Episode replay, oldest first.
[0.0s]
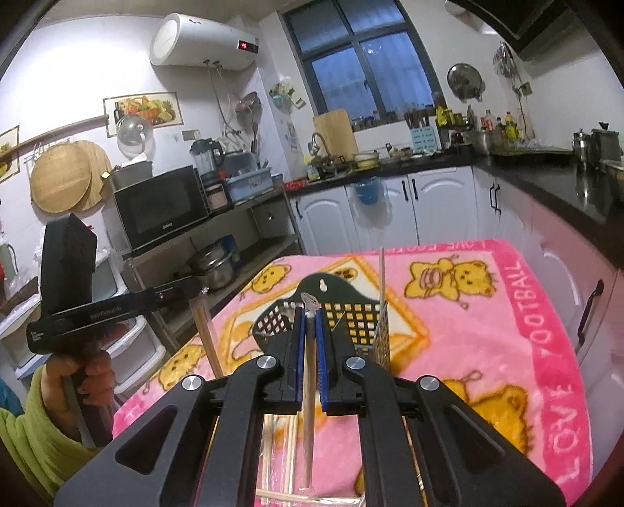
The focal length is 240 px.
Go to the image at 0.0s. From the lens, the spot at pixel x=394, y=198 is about 136.7 cm away.
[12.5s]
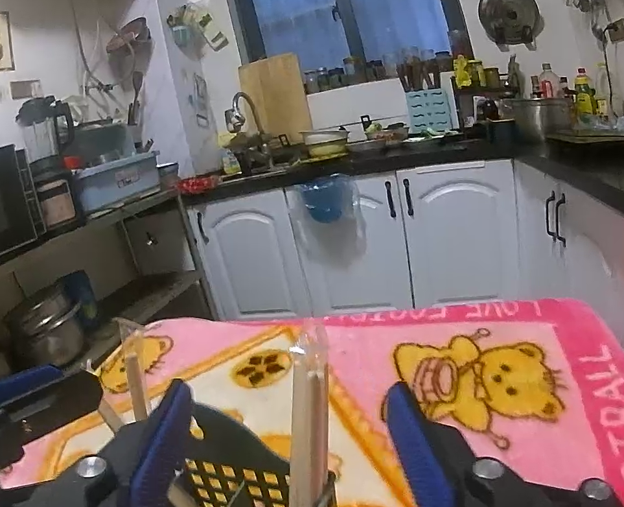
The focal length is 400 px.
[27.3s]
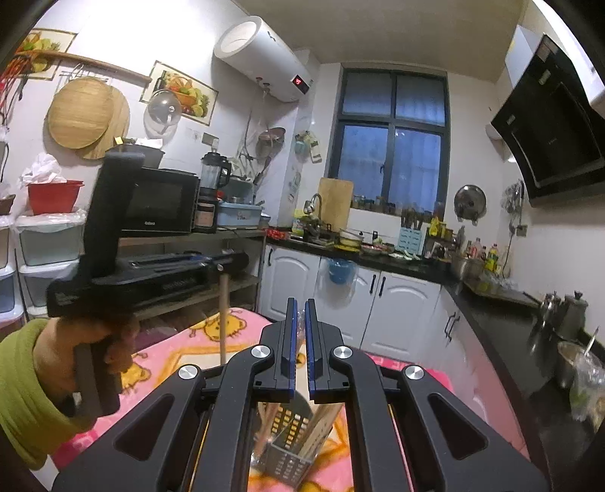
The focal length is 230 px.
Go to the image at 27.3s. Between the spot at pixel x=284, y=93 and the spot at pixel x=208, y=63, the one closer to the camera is the spot at pixel x=208, y=63.
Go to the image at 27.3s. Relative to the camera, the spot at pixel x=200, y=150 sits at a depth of 138.1 cm.
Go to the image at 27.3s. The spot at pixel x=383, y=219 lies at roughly 187.7 cm from the camera.
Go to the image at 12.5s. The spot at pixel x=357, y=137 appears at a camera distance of 181.0 cm.
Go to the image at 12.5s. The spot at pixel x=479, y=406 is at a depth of 36.9 cm.
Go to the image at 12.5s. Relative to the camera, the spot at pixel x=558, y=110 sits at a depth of 108.3 cm.
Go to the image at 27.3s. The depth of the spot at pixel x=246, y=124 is 166.9 cm.
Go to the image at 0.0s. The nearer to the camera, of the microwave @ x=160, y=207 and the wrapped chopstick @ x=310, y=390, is the wrapped chopstick.
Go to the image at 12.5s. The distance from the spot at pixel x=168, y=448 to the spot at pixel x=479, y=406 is 37.1 cm.
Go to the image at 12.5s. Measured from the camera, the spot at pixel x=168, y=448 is 8.6 cm away.
